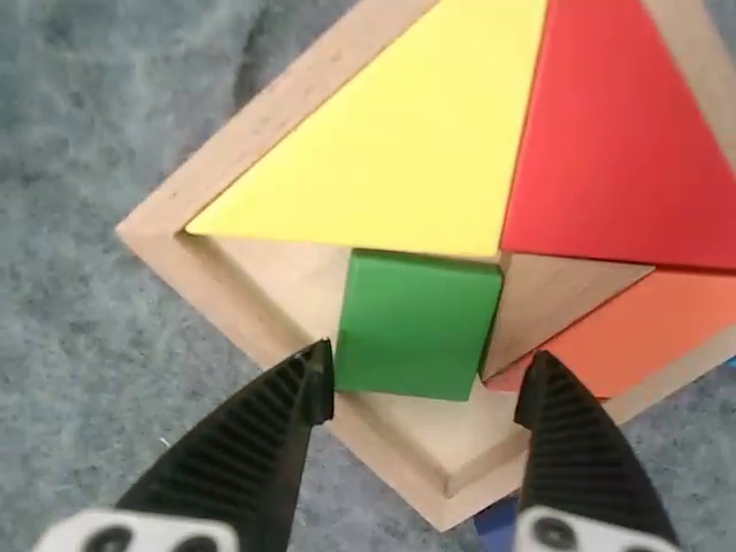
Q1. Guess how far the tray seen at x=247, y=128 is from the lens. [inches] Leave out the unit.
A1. 4.3

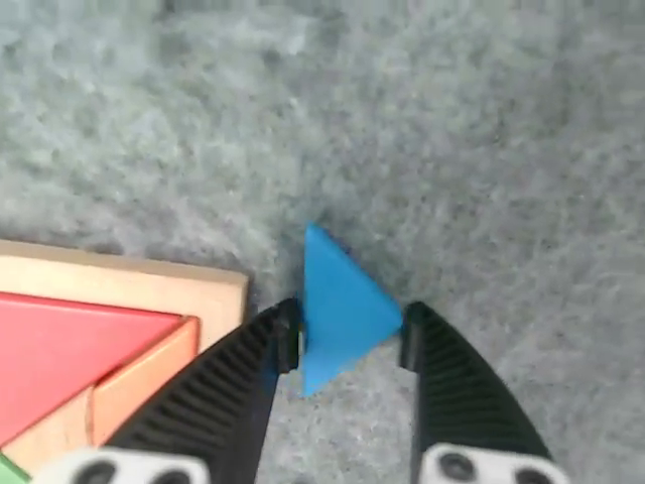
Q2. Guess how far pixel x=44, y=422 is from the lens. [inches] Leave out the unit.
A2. 4.9

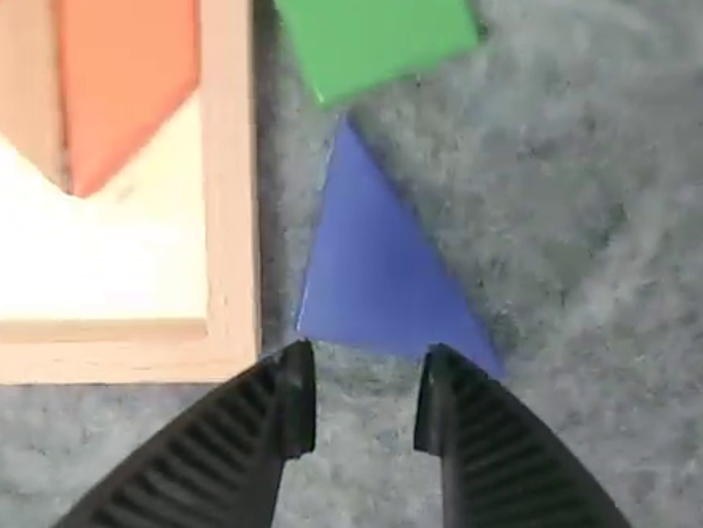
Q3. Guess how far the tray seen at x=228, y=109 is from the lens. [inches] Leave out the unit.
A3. 5.6

